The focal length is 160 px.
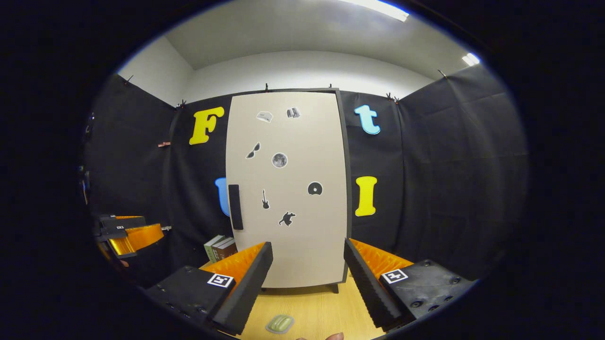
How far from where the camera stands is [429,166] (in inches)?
27.79

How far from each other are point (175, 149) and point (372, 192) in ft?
4.903

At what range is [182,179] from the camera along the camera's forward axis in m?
0.841

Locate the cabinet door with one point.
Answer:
(288, 189)

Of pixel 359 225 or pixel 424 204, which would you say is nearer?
pixel 424 204

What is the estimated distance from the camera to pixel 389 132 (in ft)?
3.203

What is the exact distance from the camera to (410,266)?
0.207 feet

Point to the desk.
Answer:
(326, 307)

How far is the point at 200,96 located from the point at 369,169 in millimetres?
1489

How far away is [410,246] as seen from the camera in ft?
2.571

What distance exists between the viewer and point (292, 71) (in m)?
1.085

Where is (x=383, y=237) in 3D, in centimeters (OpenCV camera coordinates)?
(65.8, 59.2, 103.1)

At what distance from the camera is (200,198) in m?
0.888

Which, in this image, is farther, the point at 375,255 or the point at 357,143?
the point at 357,143

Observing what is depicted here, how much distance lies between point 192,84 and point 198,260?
1.702 m

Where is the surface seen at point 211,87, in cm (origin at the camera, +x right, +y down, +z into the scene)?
(-77.5, -82.5, 91.8)

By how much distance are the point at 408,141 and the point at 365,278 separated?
1.114 meters

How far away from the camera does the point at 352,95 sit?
38.58 inches
